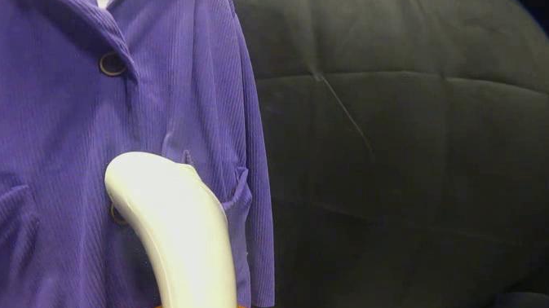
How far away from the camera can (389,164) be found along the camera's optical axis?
0.59m

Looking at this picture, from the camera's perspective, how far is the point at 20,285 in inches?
3.81

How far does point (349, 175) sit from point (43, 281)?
62.5 cm

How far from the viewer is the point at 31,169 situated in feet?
0.40

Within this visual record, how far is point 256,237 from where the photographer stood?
0.28 m

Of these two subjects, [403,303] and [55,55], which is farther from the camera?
[403,303]

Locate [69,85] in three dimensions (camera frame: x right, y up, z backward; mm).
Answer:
(-136, 64, -142)

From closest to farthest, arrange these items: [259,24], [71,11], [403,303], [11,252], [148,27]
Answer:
1. [11,252]
2. [71,11]
3. [148,27]
4. [403,303]
5. [259,24]

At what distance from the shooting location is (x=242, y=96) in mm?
274

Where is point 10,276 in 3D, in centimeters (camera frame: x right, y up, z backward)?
(-17.1, -9.0, -9.2)

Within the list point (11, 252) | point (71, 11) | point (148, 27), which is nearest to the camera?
point (11, 252)

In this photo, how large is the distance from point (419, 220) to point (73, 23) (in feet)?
2.25

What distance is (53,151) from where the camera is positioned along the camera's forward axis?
5.26 inches

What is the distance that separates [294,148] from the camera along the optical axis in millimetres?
712

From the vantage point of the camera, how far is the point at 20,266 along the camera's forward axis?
0.330 feet

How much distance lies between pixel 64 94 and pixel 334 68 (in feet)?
2.10

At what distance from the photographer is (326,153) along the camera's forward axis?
66.6 cm

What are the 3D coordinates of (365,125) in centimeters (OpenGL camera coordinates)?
(22.3, 8.4, -61.9)

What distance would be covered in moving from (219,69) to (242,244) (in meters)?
0.20

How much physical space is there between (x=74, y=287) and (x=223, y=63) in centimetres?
26.3

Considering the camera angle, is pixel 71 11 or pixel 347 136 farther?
pixel 347 136

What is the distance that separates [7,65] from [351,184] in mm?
658

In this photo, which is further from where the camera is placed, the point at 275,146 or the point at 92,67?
the point at 275,146
